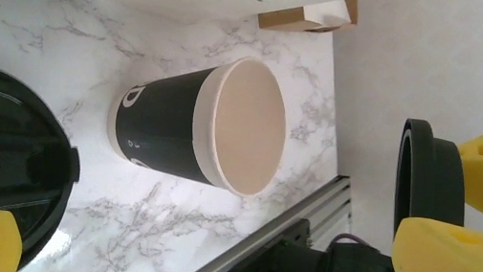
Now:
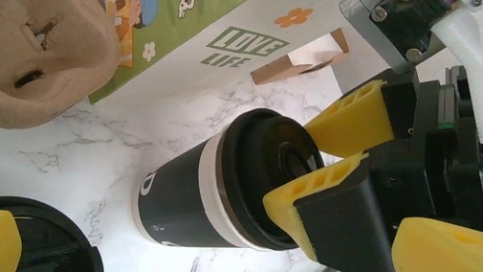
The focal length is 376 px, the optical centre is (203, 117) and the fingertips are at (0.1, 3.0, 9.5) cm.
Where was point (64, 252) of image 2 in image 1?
[41, 144]
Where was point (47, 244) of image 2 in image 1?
[24, 131]
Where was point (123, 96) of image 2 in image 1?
out of view
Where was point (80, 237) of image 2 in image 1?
[60, 133]
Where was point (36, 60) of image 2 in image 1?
out of view
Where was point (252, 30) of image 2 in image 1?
out of view
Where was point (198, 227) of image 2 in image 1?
[178, 154]
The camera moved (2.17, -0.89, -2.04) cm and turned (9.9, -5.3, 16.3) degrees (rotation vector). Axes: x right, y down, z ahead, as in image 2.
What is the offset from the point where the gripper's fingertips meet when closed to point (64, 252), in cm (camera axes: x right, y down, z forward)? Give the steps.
Match in image 1: (41, 144)
Lens distortion: small
With the camera's turn undone = (41, 144) rotated by (-9.9, 5.3, -16.3) degrees = (98, 248)
Shift in x = 98 - 64 = 34 px
Pixels from centre = 98 - 203 = -105 px
Depth = (focal length · move right - pixels from centre · move ahead) / shift = (376 · 2.17 - (-105) · (-2.04)) / 34 = (815.92 - 214.2) / 34 = 601.72 / 34 = 17.7 cm
Right of the camera = (x - centre x) · depth / focal length = (64 - 203) · 17.7 / 376 = -6.5 cm
Down from the camera = (y - centre y) · depth / focal length = (252 - 117) · 17.7 / 376 = 6.4 cm
Offset = (right, down, depth) - fingertips = (-6.5, 6.4, 17.7) - (0.1, 3.0, 9.5) = (-6.6, 3.4, 8.2) cm
Between the fingers? no
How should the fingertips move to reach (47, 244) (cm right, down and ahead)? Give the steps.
Match in image 1: (24, 131)
Lens distortion: small
With the camera's turn undone = (24, 131) rotated by (-9.9, 5.3, -16.3) degrees = (80, 240)
Shift in x = 80 - 47 = 33 px
Pixels from centre = 80 - 203 = -123 px
Depth = (focal length · move right - pixels from centre · move ahead) / shift = (376 · 2.17 - (-123) · (-2.04)) / 33 = (815.92 - 250.92) / 33 = 565 / 33 = 17.1 cm
Right of the camera ≈ -7.2 cm
Down from the camera ≈ 5.9 cm
Offset = (right, down, depth) - fingertips = (-7.2, 5.9, 17.1) - (0.1, 3.0, 9.5) = (-7.3, 2.9, 7.6) cm
Between the fingers? no
